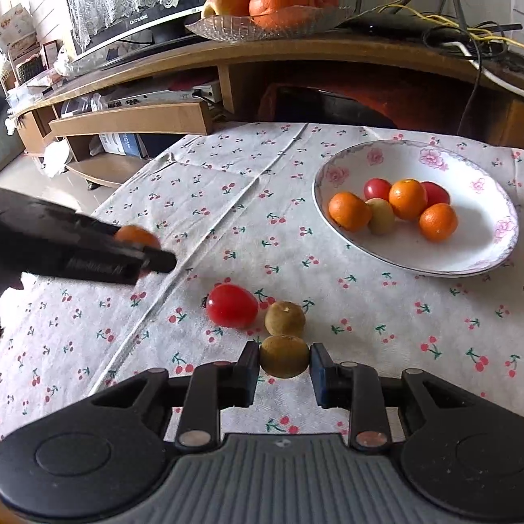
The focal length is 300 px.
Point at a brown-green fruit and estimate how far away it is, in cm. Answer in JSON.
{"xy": [284, 360], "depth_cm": 13.6}
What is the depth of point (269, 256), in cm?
24.9
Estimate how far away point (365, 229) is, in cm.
23.8
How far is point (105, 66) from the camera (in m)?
0.563
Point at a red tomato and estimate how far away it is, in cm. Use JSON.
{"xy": [232, 304], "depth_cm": 19.5}
